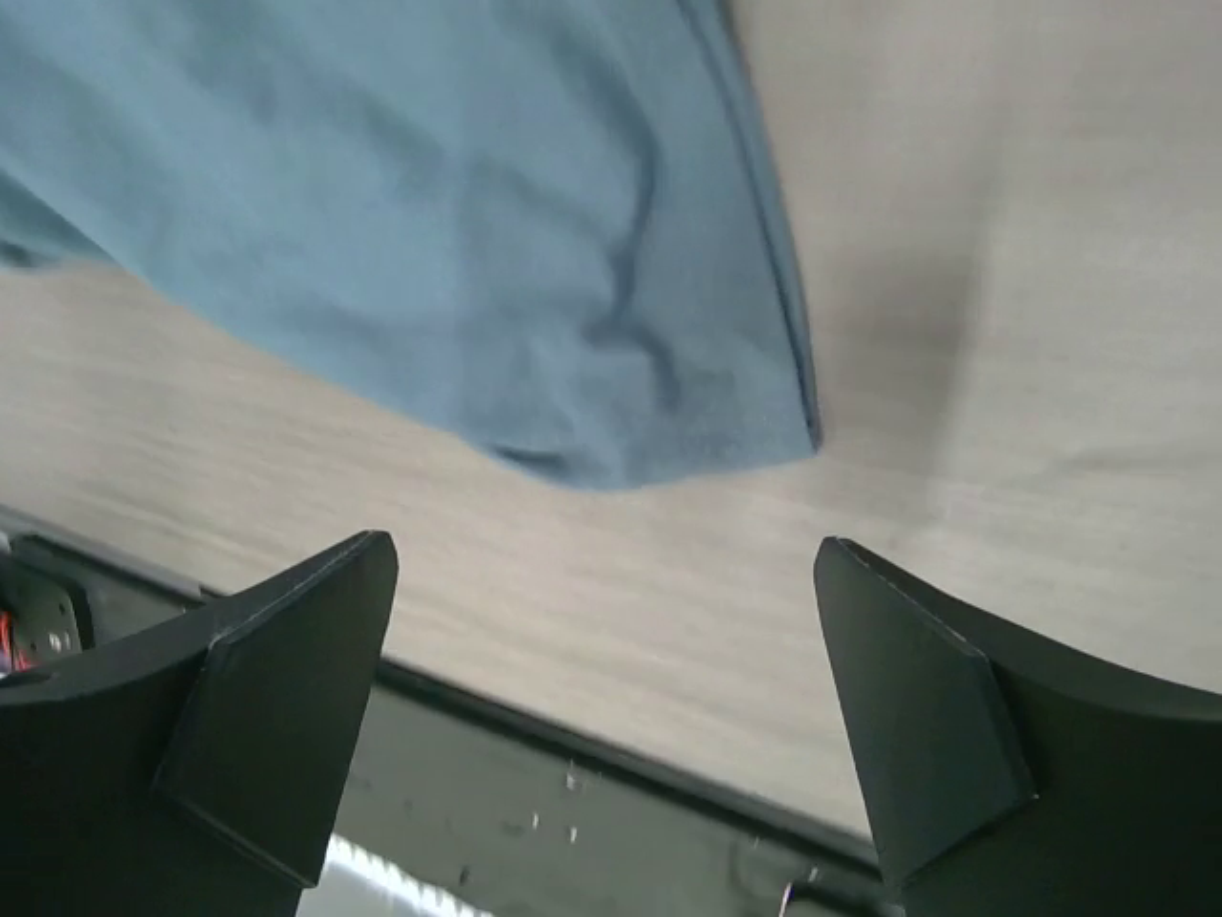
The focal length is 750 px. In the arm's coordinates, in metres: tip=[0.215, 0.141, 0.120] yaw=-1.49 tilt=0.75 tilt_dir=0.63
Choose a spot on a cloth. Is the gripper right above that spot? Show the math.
Cloth: pixel (499, 214)
Spot straight below the gripper: (746, 442)
Error right in the picture ≈ -0.088 m
Error up in the picture ≈ 0.070 m
Picture right, in the arm's axes = (cos(yaw), sin(yaw)) = (cos(-1.49), sin(-1.49)) = (0.081, -0.997)
Picture up, in the arm's axes = (-sin(yaw), cos(yaw)) = (0.997, 0.081)
Move = error right × picture right + error up × picture up = -0.088 × (0.081, -0.997) + 0.070 × (0.997, 0.081) = (0.063, 0.093) m
New position = tip + move = (0.215, 0.141) + (0.063, 0.093) = (0.278, 0.234) m
Length of the move = √(0.063² + 0.093²) = 0.112 m
Lined up (within 0.02 m)? 0.112 ≥ 0.02, so no
